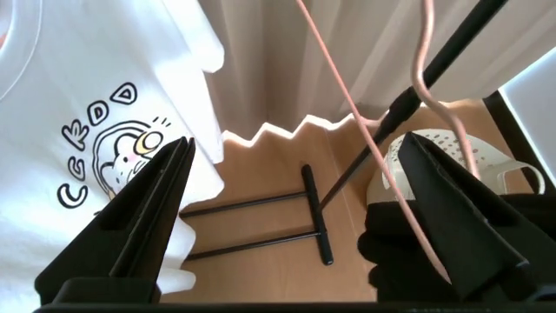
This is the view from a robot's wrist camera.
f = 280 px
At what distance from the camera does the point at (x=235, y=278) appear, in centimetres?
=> 104.5 centimetres.
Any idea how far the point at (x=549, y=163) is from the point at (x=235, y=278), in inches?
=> 52.7 inches.
